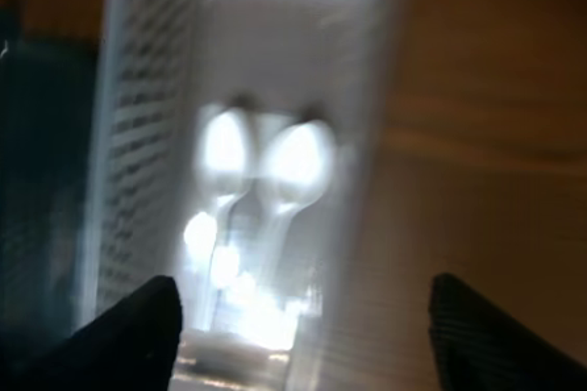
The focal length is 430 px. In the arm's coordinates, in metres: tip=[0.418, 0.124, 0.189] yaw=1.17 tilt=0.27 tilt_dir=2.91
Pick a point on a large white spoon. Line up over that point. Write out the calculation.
Large white spoon: at (296, 166)
Where the gripper would land: (312, 159)
Error right in the image ≈ -0.011 m
Error up in the image ≈ -0.006 m
Image right, in the arm's axes = (cos(yaw), sin(yaw)) = (cos(1.17), sin(1.17)) = (0.390, 0.921)
Image up, in the arm's axes = (-sin(yaw), cos(yaw)) = (-0.921, 0.390)
Move = error right × image right + error up × image up = -0.011 × (0.390, 0.921) + (-0.006) × (-0.921, 0.390) = (0.001, -0.012) m
Target = tip + move = (0.418, 0.124) + (0.001, -0.012) = (0.419, 0.112) m
Distance to move = √(0.001² + (-0.012)²) = 0.012 m
Already lined up (within 0.02 m)? 0.012 < 0.02, so yes
